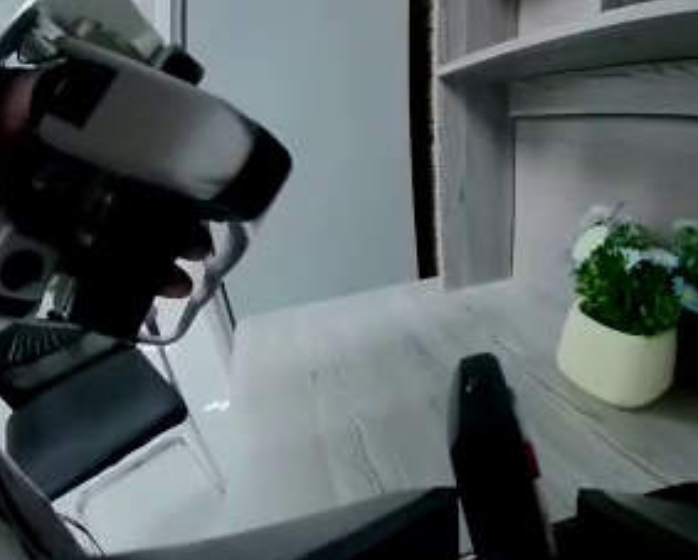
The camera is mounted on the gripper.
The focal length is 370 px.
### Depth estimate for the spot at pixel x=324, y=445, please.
33.4 cm

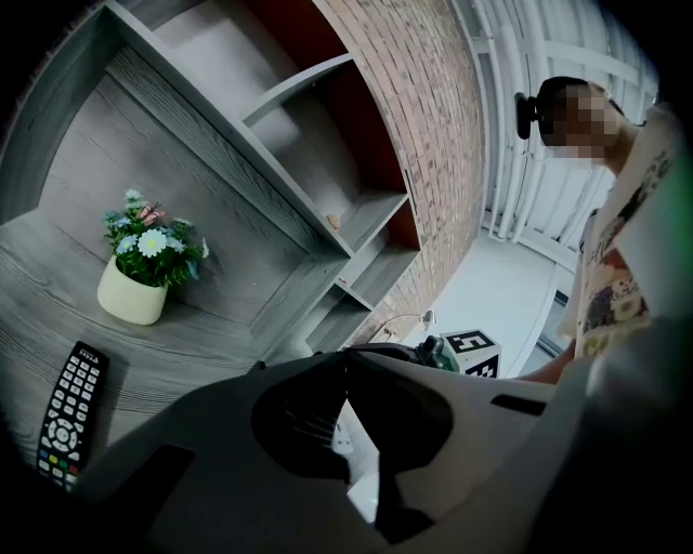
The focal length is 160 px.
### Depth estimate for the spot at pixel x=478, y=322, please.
140.5 cm

